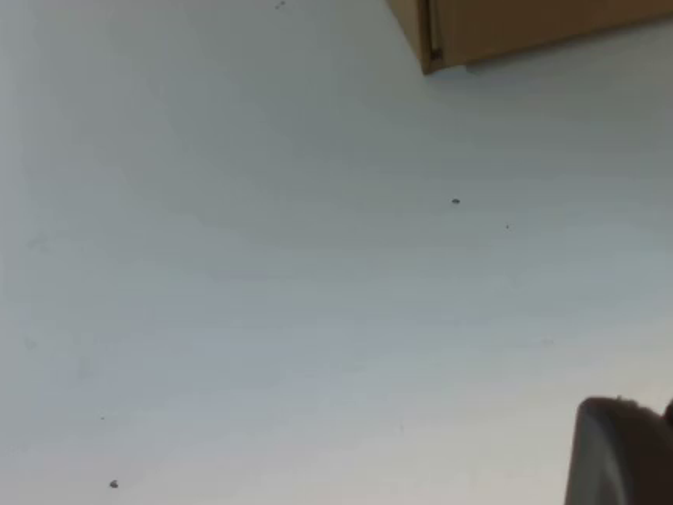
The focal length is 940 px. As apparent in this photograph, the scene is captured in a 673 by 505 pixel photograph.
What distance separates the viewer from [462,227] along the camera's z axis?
360 millimetres

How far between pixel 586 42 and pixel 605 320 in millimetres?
185

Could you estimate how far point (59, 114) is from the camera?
48.2cm

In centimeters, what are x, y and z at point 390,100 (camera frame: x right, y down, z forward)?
(2.5, -7.0, 43.9)

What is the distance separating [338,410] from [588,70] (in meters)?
0.216

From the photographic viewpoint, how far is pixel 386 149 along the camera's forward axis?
40.8 centimetres

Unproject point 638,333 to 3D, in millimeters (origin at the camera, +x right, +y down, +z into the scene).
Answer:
(95, 26, 306)

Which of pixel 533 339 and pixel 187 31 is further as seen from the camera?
pixel 187 31

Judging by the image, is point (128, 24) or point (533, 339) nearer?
point (533, 339)

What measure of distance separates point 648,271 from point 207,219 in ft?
0.564

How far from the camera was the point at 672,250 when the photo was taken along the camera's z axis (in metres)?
0.333

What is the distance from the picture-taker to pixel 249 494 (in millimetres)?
280

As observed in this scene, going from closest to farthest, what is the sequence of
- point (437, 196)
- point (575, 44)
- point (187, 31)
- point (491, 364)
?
point (491, 364) < point (437, 196) < point (575, 44) < point (187, 31)

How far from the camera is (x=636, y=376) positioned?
0.960 feet

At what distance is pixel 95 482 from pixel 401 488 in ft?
0.316

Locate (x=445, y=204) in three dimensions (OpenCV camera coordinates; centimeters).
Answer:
(4.2, -1.9, 37.3)

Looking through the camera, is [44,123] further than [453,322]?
Yes

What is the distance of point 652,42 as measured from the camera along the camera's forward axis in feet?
1.445

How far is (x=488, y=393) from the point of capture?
0.296m

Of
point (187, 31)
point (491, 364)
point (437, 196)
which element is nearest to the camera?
point (491, 364)

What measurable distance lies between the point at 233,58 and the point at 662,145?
0.225 m

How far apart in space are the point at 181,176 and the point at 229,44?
4.80 inches

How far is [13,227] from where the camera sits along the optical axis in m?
0.410
